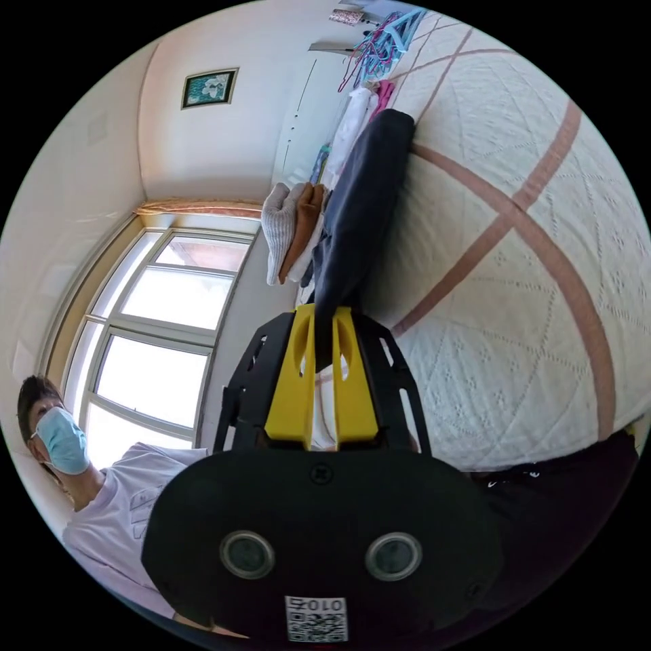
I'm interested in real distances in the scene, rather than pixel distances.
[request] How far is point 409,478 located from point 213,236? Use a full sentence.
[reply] From point 409,478 to point 213,236 it is 98.7 inches.
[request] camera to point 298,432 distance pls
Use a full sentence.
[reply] In camera coordinates, point 298,432 has a depth of 2.4 inches.
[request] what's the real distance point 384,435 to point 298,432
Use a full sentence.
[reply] Measured point to point, point 384,435 and point 298,432 are 1.2 inches apart.
